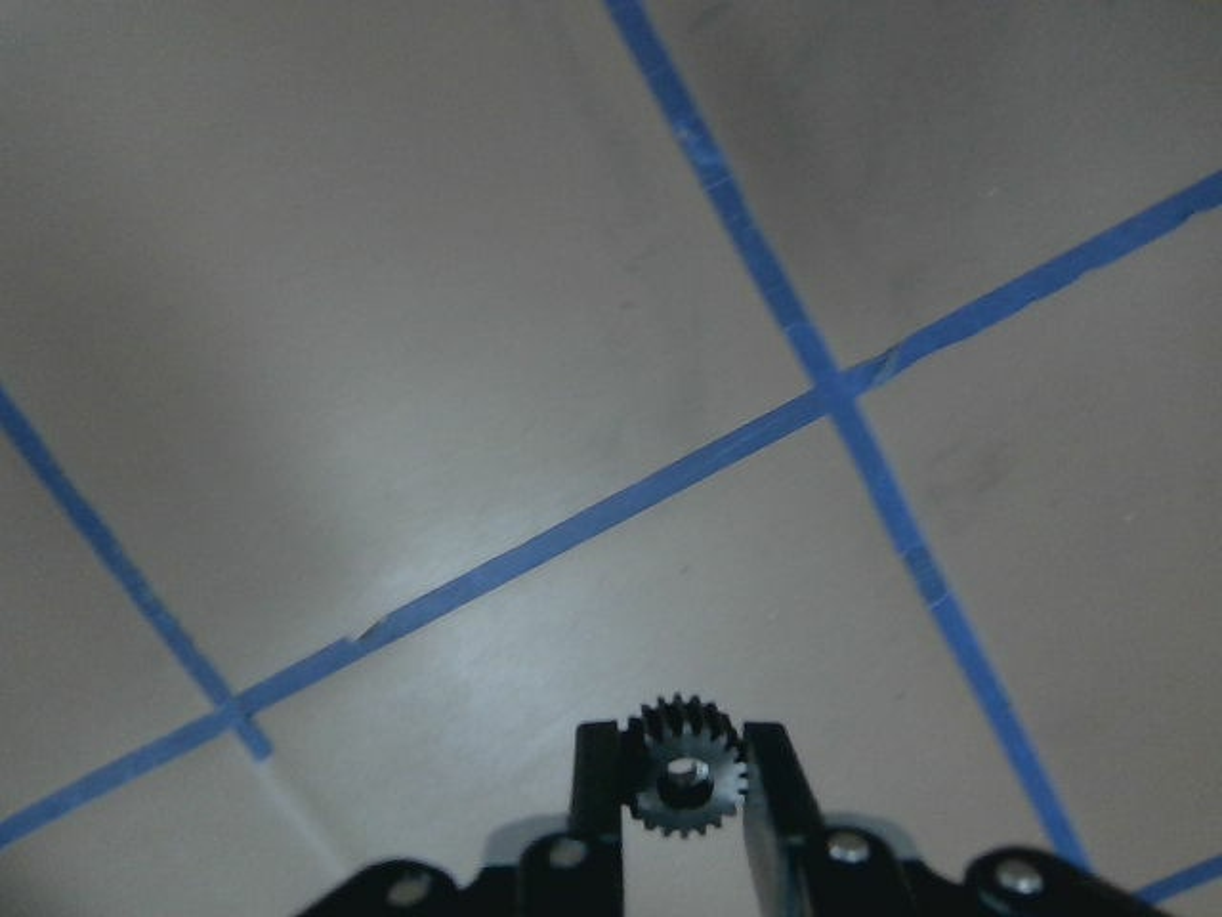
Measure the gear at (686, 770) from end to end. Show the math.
Real size ~ 2.0 cm
Endpoints: (684, 699), (688, 831)
Size in the image = sqrt((688 - 684)**2 + (831 - 699)**2) = 132 px
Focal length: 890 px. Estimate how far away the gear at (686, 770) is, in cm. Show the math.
Depth = focal length * real size / size in the image = 890 * 2.0 / 132 = 13.5 cm
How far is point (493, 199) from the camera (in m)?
0.277
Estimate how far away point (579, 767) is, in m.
0.137
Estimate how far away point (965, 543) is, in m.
0.305
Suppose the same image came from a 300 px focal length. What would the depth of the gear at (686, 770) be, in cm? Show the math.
Depth = focal length * real size / size in the image = 300 * 2.0 / 132 = 4.5 cm
